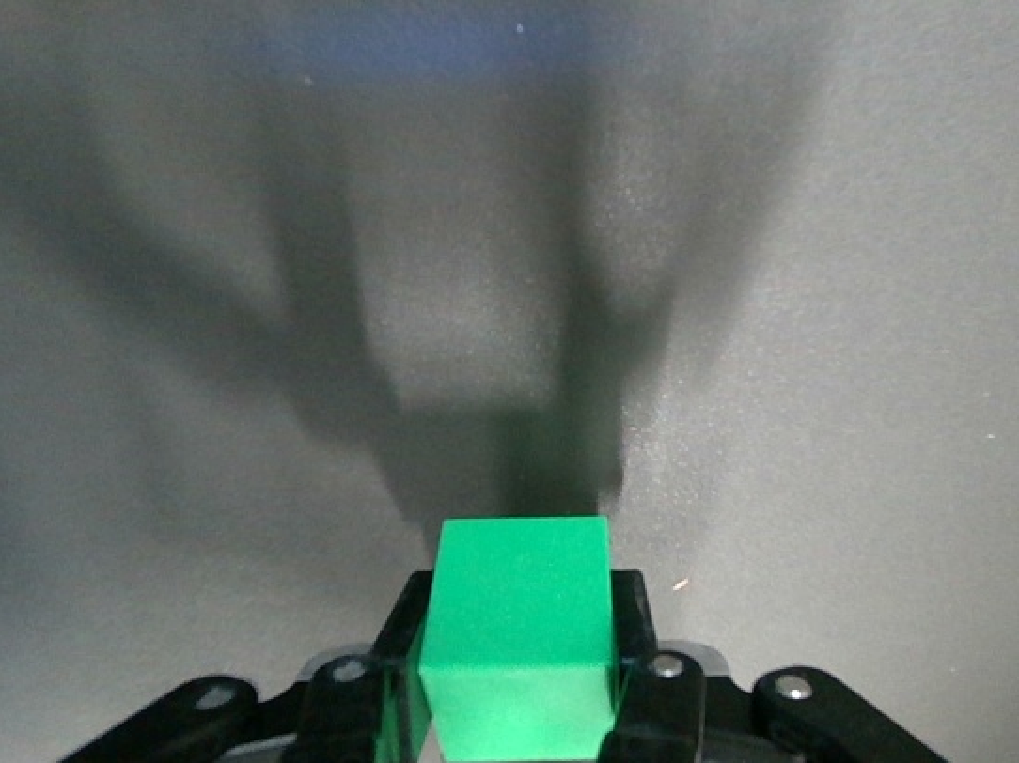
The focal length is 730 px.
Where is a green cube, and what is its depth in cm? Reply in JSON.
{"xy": [519, 619], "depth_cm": 12.5}
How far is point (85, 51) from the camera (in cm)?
10.9
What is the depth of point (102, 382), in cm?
14.5
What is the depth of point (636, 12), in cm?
10.7
